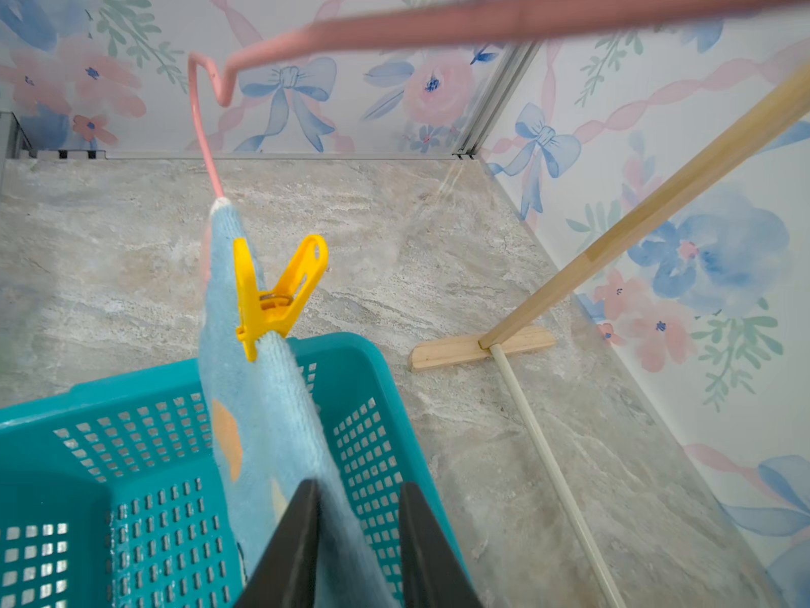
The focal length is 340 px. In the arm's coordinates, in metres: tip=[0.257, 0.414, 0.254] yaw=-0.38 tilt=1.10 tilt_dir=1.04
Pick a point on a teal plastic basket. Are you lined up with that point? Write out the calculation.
Teal plastic basket: at (34, 447)
Going straight down, the gripper lands at: (283, 540)
Error right in the picture ≈ -0.161 m
Error up in the picture ≈ 0.037 m
Picture right, in the arm's axes = (cos(yaw), sin(yaw)) = (cos(-0.38), sin(-0.38)) = (0.929, -0.371)
Picture up, in the arm's axes = (-sin(yaw), cos(yaw)) = (0.371, 0.929)
Move = error right × picture right + error up × picture up = -0.161 × (0.929, -0.371) + 0.037 × (0.371, 0.929) = (-0.136, 0.094) m
Target = tip + move = (0.257, 0.414) + (-0.136, 0.094) = (0.121, 0.508) m
Distance to move = √((-0.136)² + 0.094²) = 0.165 m
Lined up (within 0.02 m)? 0.165 ≥ 0.02, so no
